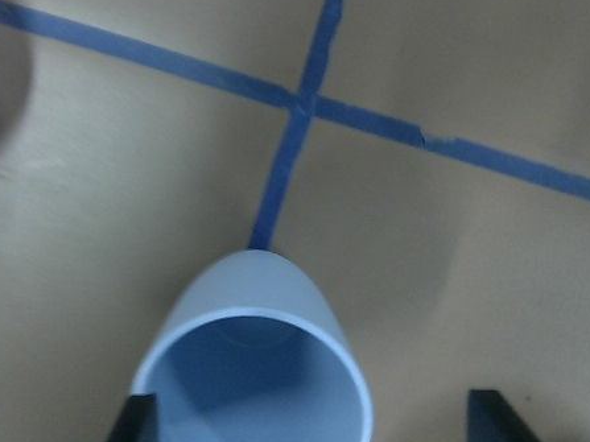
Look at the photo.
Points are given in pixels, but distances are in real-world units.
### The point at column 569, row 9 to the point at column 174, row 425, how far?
Just about 236mm.

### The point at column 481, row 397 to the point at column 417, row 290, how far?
Just about 154mm.

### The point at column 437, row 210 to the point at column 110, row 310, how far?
Just about 165mm.

